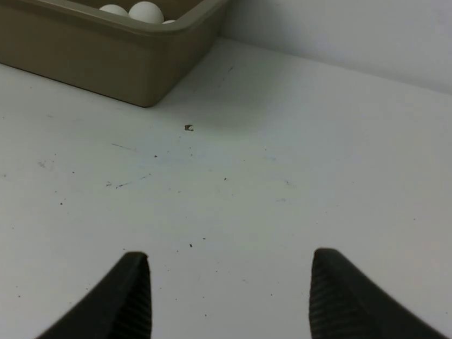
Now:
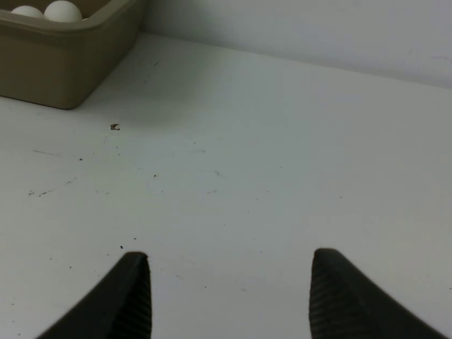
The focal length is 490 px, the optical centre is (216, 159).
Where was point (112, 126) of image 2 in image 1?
[186, 127]
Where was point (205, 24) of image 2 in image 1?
[282, 32]
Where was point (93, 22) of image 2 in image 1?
[180, 25]
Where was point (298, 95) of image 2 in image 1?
[373, 110]
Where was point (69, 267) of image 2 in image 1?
hidden
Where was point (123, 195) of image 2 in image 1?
[193, 196]
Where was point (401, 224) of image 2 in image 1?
out of view
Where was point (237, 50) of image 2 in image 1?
[312, 60]
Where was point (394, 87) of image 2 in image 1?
out of view
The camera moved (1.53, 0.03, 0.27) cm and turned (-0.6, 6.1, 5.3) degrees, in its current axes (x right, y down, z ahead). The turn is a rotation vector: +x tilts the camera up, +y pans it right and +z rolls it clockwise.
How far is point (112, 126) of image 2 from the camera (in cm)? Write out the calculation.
Same point in image 1: (186, 127)
Lens distortion: small
Corrected for the turn = (186, 127) rotated by (0.6, -6.1, -5.3) degrees = (130, 127)
Parallax in x = 130 - 112 = 18 px
Pixels from centre = 130 - 216 = -86 px
Depth = (focal length * move right - pixels from centre * move ahead) / parallax = (490 * 1.53 - (-86) * 0.27) / 18 = (749.7 - (-23.22)) / 18 = 772.92 / 18 = 42.9 cm
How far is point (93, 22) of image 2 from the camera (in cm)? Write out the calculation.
Same point in image 1: (180, 25)
Lens distortion: small
Corrected for the turn = (180, 25) rotated by (0.6, -6.1, -5.3) degrees = (114, 24)
Parallax in x = 114 - 93 = 21 px
Pixels from centre = 114 - 216 = -102 px
Depth = (focal length * move right - pixels from centre * move ahead) / parallax = (490 * 1.53 - (-102) * 0.27) / 21 = (749.7 - (-27.54)) / 21 = 777.24 / 21 = 37.0 cm
